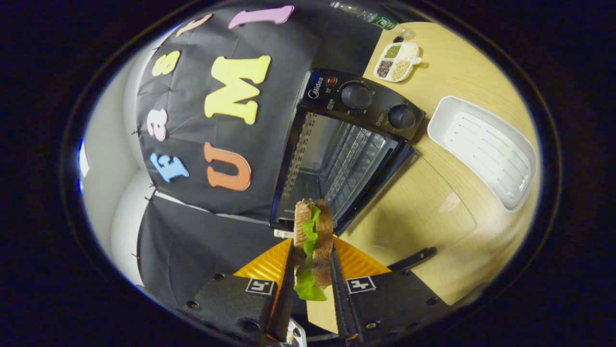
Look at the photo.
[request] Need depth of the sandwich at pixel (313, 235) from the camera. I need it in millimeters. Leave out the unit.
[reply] 114
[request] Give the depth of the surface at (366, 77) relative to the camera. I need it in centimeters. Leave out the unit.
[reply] 37.7
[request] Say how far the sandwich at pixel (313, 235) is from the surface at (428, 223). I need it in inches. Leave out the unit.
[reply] 6.6
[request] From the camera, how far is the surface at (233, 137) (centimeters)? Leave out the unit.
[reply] 67.6
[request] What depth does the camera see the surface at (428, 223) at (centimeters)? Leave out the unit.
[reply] 15.9
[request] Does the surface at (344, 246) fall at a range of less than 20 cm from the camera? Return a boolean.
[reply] True
